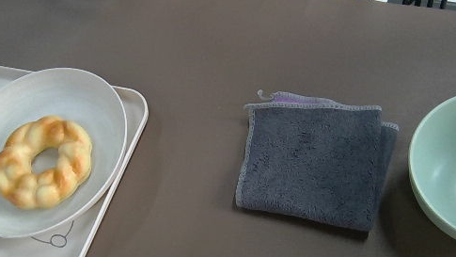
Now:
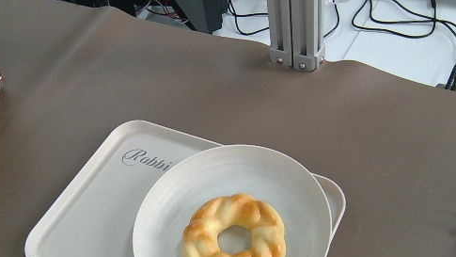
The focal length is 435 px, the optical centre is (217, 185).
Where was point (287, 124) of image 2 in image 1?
[103, 43]
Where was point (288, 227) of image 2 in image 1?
[97, 141]
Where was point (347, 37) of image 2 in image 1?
out of view
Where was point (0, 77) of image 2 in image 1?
out of view
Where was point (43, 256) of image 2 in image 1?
out of view
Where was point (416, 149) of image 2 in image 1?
[217, 49]
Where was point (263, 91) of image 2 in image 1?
[82, 13]
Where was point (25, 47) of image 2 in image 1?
out of view
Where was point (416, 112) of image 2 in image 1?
[221, 13]
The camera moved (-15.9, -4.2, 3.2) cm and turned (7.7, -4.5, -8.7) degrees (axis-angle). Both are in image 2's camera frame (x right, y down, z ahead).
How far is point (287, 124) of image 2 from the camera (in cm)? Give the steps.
Same point in image 1: (103, 43)
Lens distortion: small
With the camera's turn undone = (103, 43) rotated by (-7.7, 4.5, 8.7) degrees = (159, 95)
Parallax in x = 159 - 287 = -128 px
Pixels from centre = 159 - 217 = -58 px
Depth = (focal length * move right - pixels from centre * move ahead) / parallax = (435 * (-15.9) - (-58) * 3.2) / (-128) = (-6916.5 - (-185.6)) / (-128) = -6730.9 / (-128) = 52.6 cm
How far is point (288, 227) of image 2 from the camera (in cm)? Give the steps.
Same point in image 1: (97, 141)
Lens distortion: small
With the camera's turn undone = (97, 141) rotated by (-7.7, 4.5, 8.7) degrees = (137, 185)
Parallax in x = 137 - 288 = -151 px
Pixels from centre = 137 - 217 = -80 px
Depth = (focal length * move right - pixels from centre * move ahead) / parallax = (435 * (-15.9) - (-80) * 3.2) / (-151) = (-6916.5 - (-256)) / (-151) = -6660.5 / (-151) = 44.1 cm
